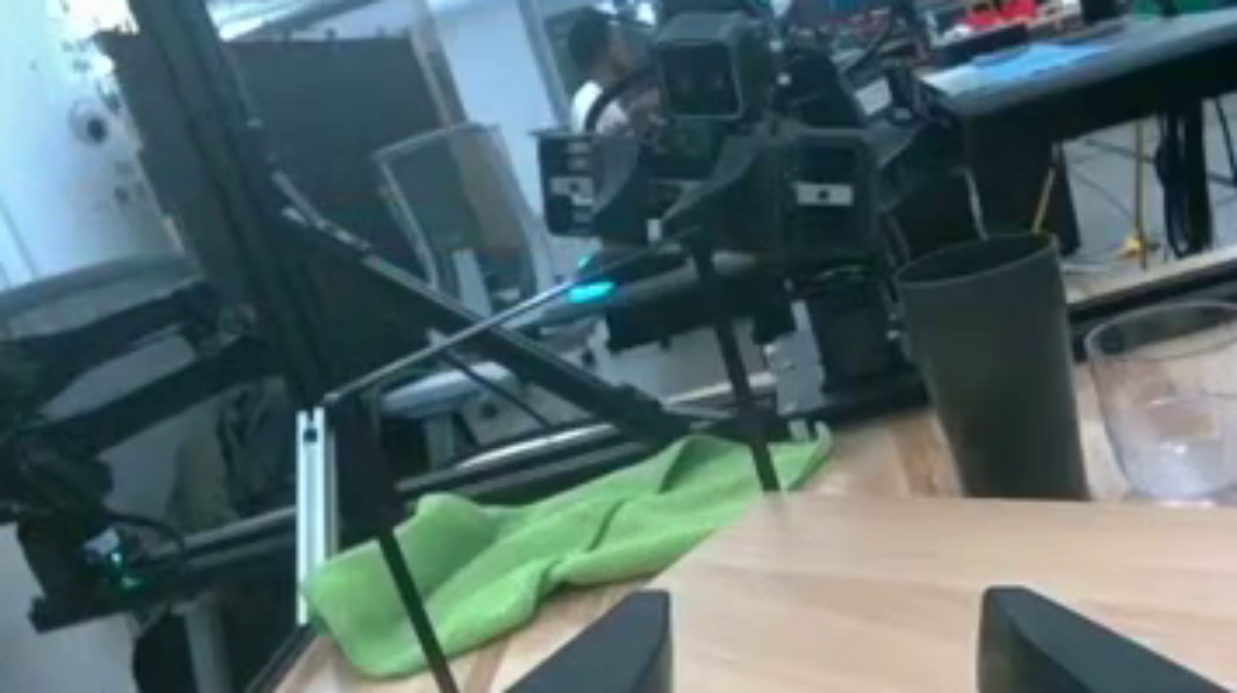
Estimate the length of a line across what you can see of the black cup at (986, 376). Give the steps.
True span ≈ 6.5 cm
Endpoints: (929, 386), (1070, 362)
Span in pixels = √((1070 − 929)² + (386 − 362)²) = 143 px
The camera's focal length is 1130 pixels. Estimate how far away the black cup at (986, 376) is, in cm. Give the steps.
Distance from the camera = focal length × true span ÷ span in pixels = 1130 × 6.5 ÷ 143 = 51.4 cm
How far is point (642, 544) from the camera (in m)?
0.63
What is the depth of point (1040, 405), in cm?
52.6
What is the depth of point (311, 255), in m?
0.76
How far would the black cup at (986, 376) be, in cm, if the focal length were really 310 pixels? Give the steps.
Distance from the camera = focal length × true span ÷ span in pixels = 310 × 6.5 ÷ 143 = 14.1 cm
